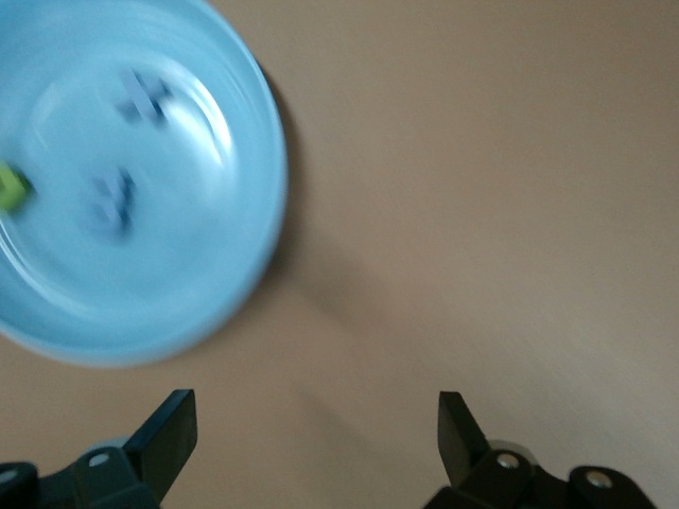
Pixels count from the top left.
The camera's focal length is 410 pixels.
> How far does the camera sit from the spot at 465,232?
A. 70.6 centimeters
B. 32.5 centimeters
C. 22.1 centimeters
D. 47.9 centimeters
C
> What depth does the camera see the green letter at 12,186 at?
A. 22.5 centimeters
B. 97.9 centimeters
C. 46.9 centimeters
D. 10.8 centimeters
A
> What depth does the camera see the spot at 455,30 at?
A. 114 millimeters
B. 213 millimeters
B
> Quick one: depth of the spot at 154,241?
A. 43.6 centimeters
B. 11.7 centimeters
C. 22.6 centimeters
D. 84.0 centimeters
C
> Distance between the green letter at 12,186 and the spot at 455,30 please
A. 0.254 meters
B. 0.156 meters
A
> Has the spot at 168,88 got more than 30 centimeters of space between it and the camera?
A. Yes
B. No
B
